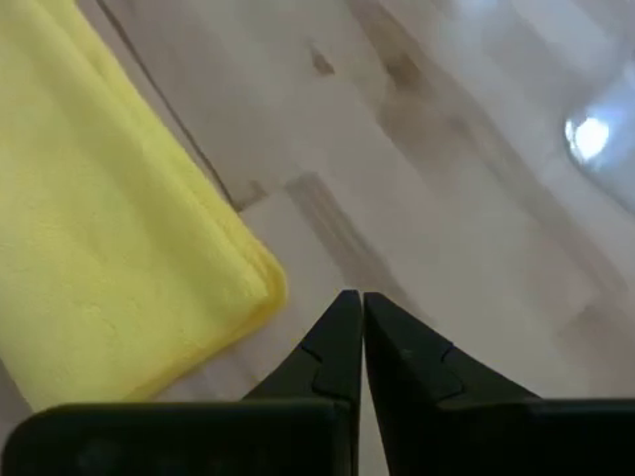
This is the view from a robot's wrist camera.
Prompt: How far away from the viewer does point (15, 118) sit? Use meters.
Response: 0.203 m, roughly.

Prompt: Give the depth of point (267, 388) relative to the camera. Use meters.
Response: The camera is 0.062 m from point (267, 388).

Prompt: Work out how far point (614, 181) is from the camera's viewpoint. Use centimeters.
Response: Maybe 23.0 cm.

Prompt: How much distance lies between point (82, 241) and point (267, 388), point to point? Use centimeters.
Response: Estimated: 15.5 cm.

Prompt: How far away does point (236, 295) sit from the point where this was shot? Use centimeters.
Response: The depth is 18.0 cm.

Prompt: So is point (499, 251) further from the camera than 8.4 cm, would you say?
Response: yep

